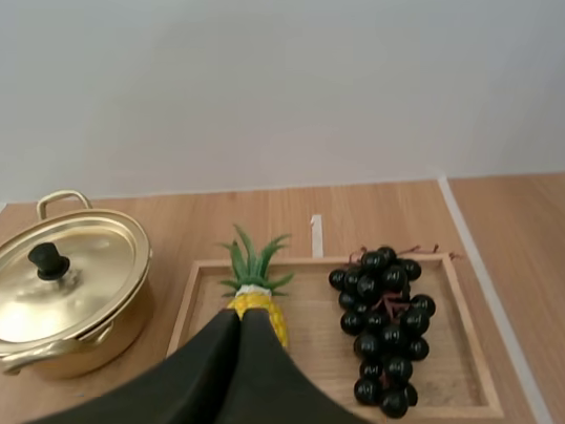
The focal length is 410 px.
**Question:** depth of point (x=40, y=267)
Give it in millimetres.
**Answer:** Somewhere near 353 millimetres.

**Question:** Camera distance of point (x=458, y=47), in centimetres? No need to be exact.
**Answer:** Approximately 42 centimetres.

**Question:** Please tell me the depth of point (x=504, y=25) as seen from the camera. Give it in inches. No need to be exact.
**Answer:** The camera is 16 inches from point (x=504, y=25).

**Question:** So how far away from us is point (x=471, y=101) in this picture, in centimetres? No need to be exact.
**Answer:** The depth is 46 centimetres.

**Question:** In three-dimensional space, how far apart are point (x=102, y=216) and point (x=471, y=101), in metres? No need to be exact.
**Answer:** I get 0.42 metres.

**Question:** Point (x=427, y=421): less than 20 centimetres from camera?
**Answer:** No

